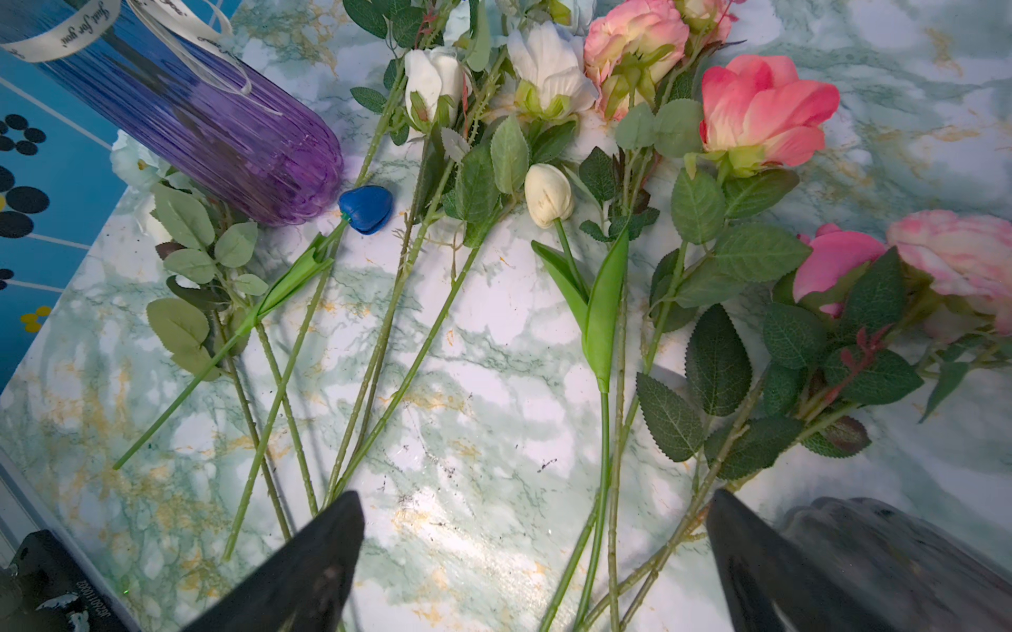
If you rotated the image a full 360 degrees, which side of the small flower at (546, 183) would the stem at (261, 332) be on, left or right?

left

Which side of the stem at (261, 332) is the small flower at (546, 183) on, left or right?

right

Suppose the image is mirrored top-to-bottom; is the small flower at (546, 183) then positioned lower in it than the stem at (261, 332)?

yes

